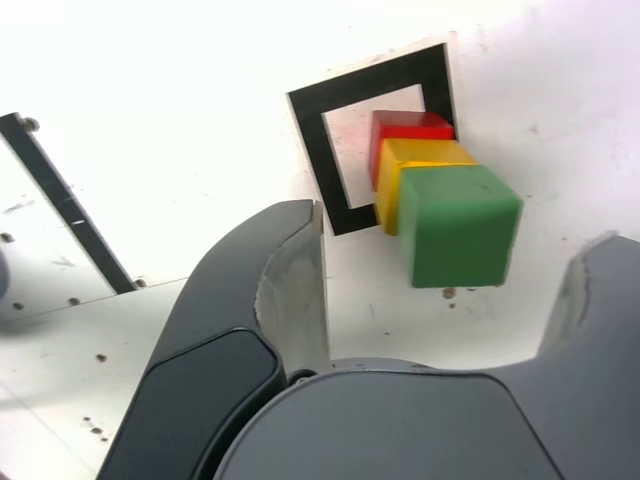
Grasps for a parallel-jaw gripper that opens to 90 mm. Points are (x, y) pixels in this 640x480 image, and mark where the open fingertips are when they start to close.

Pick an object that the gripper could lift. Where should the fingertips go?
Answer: [[369, 208], [520, 210]]

